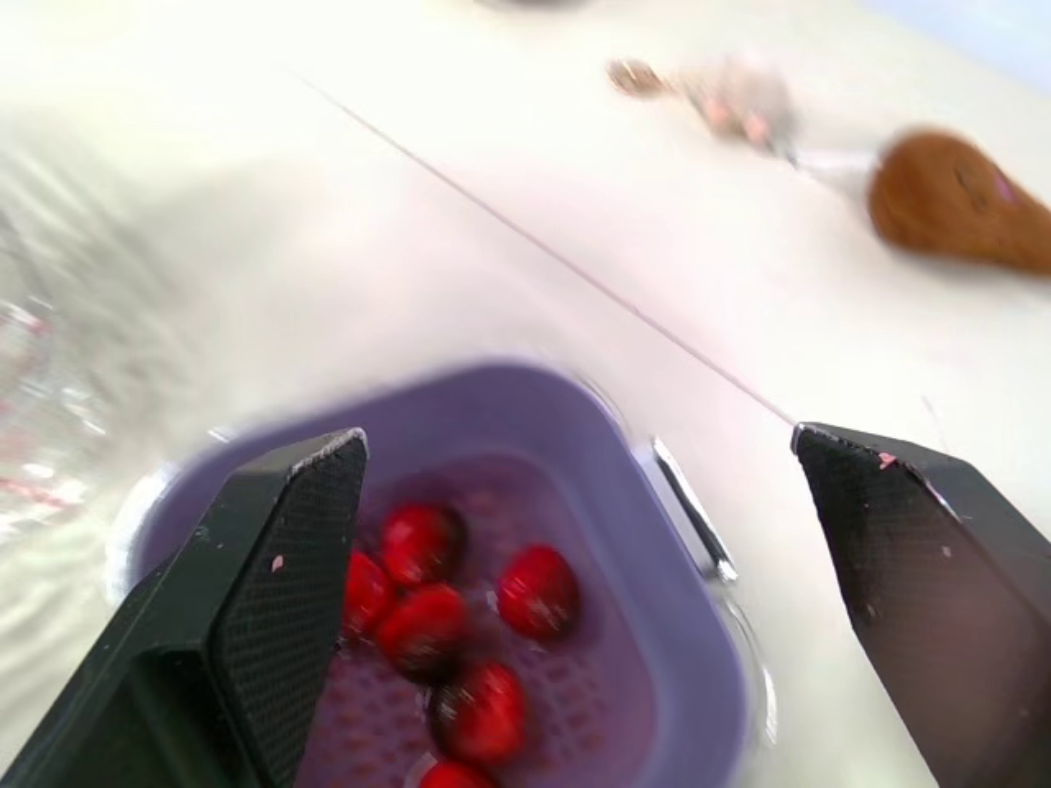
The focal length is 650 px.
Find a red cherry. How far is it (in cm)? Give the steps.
Pixel: (537, 591)
Opposite edges: (506, 571), (577, 618)
Size in the image = √((577 - 506)² + (618 - 571)²) = 85 px
Real size ≈ 2.8 cm
Distance from the camera = focal length × real size / size in the image = 650 × 2.8 / 85 = 21.4 cm
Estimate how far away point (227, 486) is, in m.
0.073
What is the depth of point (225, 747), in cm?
6.1
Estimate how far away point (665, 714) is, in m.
0.206
